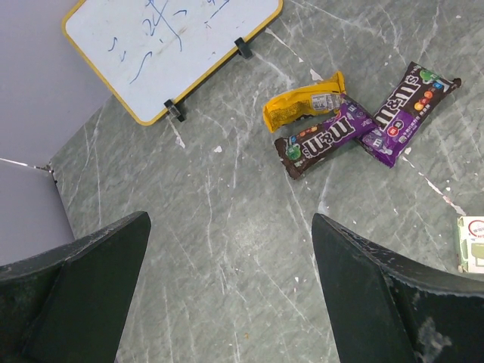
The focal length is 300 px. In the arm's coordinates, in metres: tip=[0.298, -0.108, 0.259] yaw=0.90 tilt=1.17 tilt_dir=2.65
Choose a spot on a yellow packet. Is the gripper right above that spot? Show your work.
Yellow packet: at (320, 98)
Spot straight below the gripper: (323, 246)
Offset right in the image ≈ 0.014 m
Offset up in the image ≈ 0.181 m
Image right, in the arm's axes = (cos(yaw), sin(yaw)) = (cos(0.90), sin(0.90)) = (0.622, 0.783)
Image up, in the arm's axes = (-sin(yaw), cos(yaw)) = (-0.783, 0.622)
Move = offset right * image right + offset up * image up = 0.014 * (0.622, 0.783) + 0.181 * (-0.783, 0.622) = (-0.133, 0.124) m
New position = tip + move = (0.298, -0.108) + (-0.133, 0.124) = (0.165, 0.016) m
Length of the move = sqrt((-0.133)^2 + 0.124^2) = 0.182 m
Lined up (within 0.02 m)? 0.182 >= 0.02, so no
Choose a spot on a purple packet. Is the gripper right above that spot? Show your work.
Purple packet: at (420, 90)
Spot straight below the gripper: (323, 246)
Offset right in the image ≈ 0.125 m
Offset up in the image ≈ 0.168 m
Image right, in the arm's axes = (cos(yaw), sin(yaw)) = (cos(0.90), sin(0.90)) = (0.622, 0.783)
Image up, in the arm's axes = (-sin(yaw), cos(yaw)) = (-0.783, 0.622)
Move = offset right * image right + offset up * image up = 0.125 * (0.622, 0.783) + 0.168 * (-0.783, 0.622) = (-0.054, 0.202) m
New position = tip + move = (0.298, -0.108) + (-0.054, 0.202) = (0.244, 0.094) m
Length of the move = sqrt((-0.054)^2 + 0.202^2) = 0.209 m
Lined up (within 0.02 m)? 0.209 >= 0.02, so no
